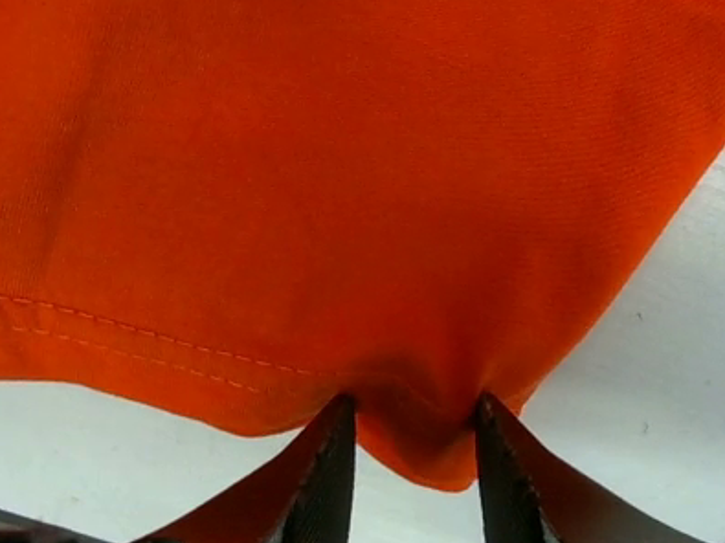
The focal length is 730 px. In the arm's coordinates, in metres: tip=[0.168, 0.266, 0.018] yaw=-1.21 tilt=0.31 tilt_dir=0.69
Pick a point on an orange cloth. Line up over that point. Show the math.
Orange cloth: pixel (336, 98)
Where the gripper would land: (418, 388)
Error right in the image: about -0.013 m
Error up in the image: about 0.061 m
Image right, in the arm's axes = (cos(yaw), sin(yaw)) = (cos(-1.21), sin(-1.21)) = (0.353, -0.936)
Image up, in the arm's axes = (-sin(yaw), cos(yaw)) = (0.936, 0.353)
Move = error right * image right + error up * image up = -0.013 * (0.353, -0.936) + 0.061 * (0.936, 0.353) = (0.053, 0.034) m
Goal = tip + move = (0.168, 0.266) + (0.053, 0.034) = (0.221, 0.300) m
Length of the move = sqrt(0.053^2 + 0.034^2) = 0.063 m
Lined up already (within 0.02 m)? 0.063 >= 0.02, so no
